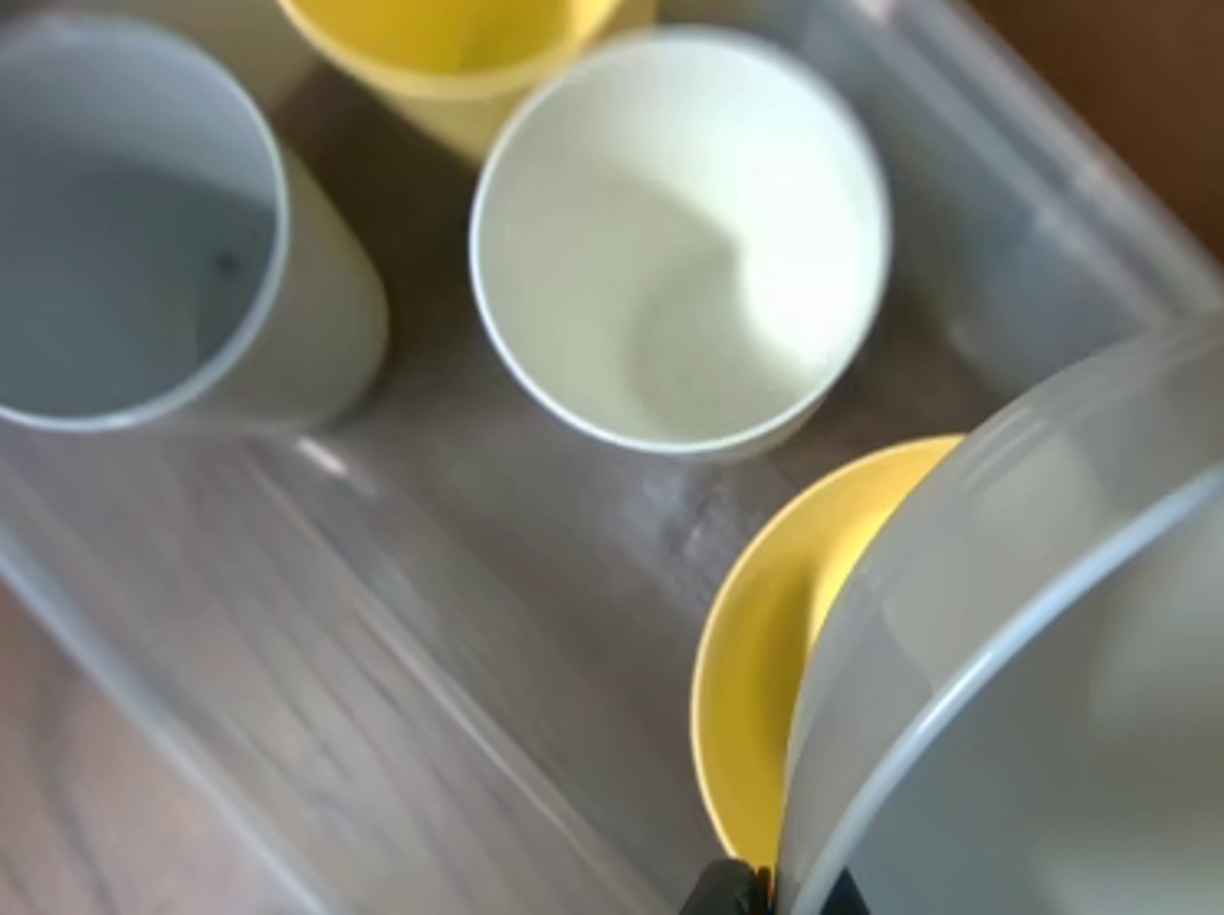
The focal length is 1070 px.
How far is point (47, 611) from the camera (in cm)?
28.7
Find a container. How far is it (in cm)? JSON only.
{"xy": [385, 605], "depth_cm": 28.4}
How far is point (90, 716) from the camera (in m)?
0.286
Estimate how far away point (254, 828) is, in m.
0.285
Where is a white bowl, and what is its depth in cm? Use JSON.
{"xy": [684, 211], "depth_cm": 25.1}
